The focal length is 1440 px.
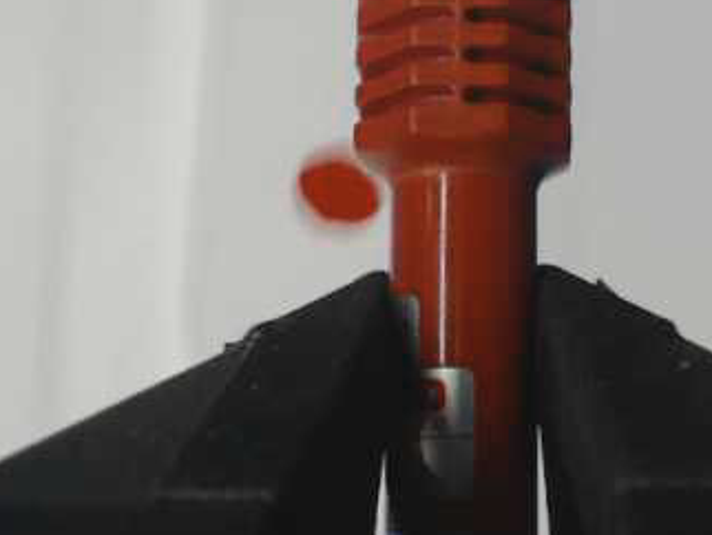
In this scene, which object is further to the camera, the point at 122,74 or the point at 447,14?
the point at 122,74

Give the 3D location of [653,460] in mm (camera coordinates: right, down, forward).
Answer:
(18, 12, 85)

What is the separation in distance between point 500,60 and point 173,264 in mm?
198

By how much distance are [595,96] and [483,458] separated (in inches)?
8.72

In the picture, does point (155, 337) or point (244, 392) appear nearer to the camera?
point (244, 392)

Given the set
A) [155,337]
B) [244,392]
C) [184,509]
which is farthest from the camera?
[155,337]

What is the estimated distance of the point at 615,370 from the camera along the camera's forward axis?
0.109 metres

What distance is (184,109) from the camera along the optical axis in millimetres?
343

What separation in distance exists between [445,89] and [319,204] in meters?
0.188

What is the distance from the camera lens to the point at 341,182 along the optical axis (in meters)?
0.336

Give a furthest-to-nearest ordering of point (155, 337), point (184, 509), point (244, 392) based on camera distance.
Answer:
point (155, 337)
point (244, 392)
point (184, 509)

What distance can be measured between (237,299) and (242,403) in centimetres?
23.2

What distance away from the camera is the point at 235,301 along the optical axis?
1.095ft

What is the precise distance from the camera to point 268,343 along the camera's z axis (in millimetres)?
120

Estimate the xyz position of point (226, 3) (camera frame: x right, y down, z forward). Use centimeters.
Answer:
(-3.1, -6.3, 34.4)

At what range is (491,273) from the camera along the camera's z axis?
0.483 ft

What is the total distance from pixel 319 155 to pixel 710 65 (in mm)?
101

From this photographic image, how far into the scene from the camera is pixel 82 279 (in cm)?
33.8

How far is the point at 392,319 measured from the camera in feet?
0.485

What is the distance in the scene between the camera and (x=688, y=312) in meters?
0.345

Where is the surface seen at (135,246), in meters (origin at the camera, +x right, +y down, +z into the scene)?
(-0.051, -0.005, 0.339)

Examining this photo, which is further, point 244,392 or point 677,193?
point 677,193

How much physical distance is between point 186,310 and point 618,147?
0.366ft
